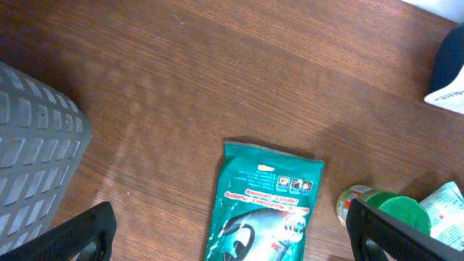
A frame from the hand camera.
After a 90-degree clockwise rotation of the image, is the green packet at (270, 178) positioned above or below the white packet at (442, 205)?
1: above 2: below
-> 1: above
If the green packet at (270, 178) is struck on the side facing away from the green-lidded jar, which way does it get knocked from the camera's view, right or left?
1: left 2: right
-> 2: right
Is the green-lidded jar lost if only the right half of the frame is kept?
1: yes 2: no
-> 2: no
